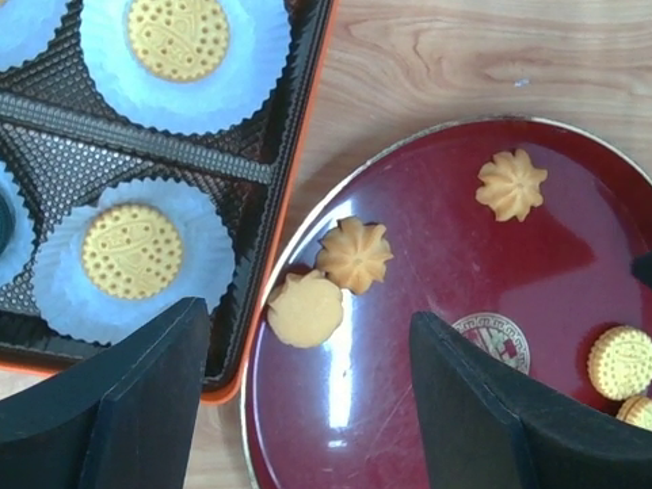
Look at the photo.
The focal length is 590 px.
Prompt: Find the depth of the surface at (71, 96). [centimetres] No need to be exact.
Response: 27

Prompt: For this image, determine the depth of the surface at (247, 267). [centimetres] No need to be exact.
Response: 28

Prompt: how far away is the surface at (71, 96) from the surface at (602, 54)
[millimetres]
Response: 308

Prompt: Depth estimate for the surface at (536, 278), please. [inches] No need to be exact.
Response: 14

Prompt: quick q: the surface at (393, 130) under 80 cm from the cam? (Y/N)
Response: Y

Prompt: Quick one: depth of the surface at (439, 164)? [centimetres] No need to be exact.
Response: 34

